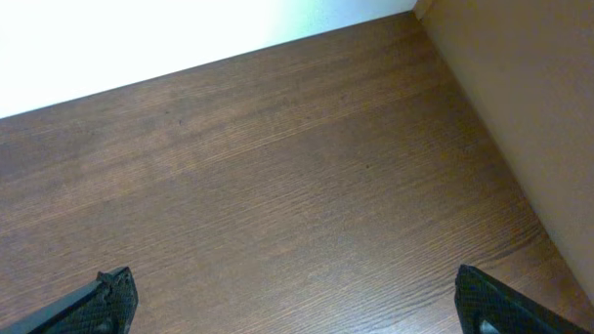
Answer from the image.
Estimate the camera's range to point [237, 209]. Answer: 40.4 centimetres
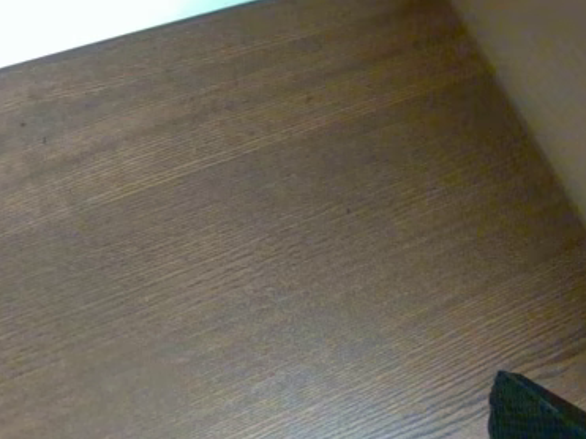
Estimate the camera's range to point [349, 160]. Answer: 47.7 centimetres
